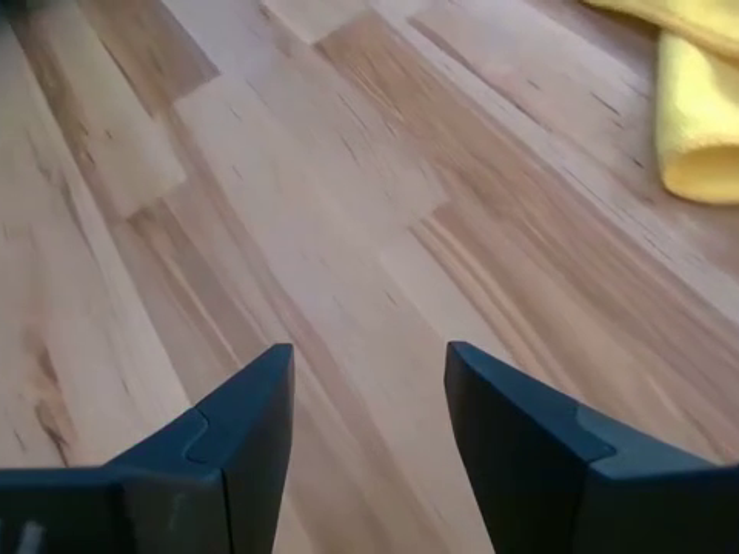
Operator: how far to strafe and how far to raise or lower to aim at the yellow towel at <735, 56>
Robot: It needs 14 centimeters to the right and 7 centimeters up.
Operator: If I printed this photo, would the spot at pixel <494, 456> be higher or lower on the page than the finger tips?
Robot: In the photo, the spot at pixel <494, 456> appears lower than the finger tips.
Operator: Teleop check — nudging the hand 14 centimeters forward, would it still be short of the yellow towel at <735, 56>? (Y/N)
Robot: N
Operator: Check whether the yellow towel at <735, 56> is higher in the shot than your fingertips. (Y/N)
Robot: Y.
